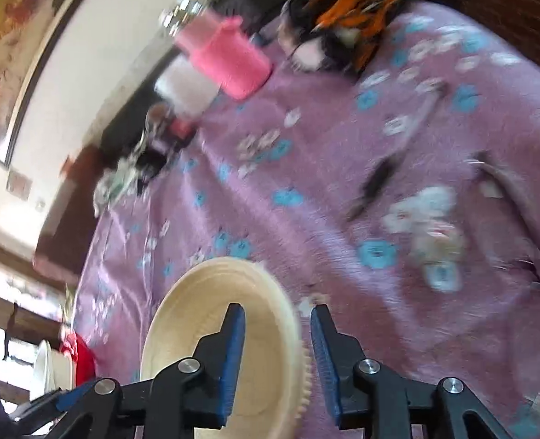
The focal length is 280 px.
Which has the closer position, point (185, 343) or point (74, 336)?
point (185, 343)

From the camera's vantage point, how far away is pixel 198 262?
28.3 cm

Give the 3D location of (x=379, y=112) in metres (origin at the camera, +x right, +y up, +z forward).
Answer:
(0.090, 0.090, 0.211)

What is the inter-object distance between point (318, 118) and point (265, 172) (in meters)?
0.075

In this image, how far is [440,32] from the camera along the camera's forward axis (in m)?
0.180

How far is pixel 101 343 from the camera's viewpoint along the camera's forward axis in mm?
382

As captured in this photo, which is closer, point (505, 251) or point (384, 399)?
point (384, 399)

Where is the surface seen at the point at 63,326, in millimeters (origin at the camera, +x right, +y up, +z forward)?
(-1486, -727, 1513)

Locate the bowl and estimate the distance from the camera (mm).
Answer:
(186, 325), 184 mm

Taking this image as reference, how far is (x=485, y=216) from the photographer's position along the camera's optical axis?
0.119 meters

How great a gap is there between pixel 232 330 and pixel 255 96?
0.349 metres

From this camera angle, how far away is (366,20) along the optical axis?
0.732 feet

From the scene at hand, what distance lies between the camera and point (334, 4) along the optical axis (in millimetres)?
247

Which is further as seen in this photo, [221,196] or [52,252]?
[52,252]

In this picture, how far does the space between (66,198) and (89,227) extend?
0.836 feet

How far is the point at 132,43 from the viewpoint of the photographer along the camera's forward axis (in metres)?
1.358

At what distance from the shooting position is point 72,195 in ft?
4.893

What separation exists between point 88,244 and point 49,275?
1.061ft
